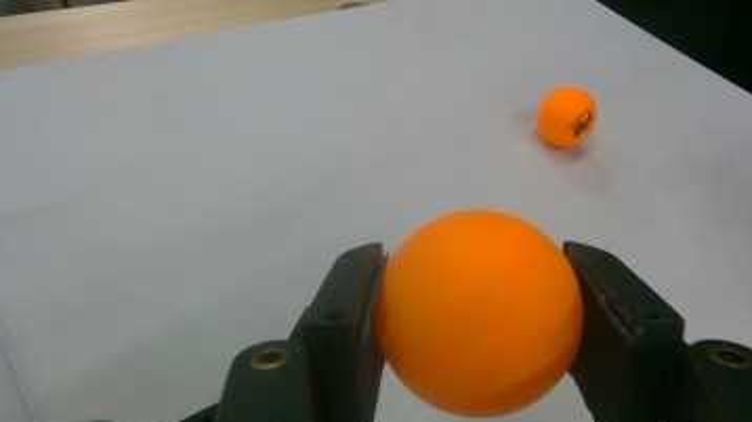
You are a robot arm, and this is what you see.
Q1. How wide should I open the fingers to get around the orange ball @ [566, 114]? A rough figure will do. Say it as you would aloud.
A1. four centimetres

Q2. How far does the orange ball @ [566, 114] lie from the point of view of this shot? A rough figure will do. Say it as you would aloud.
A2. thirty centimetres

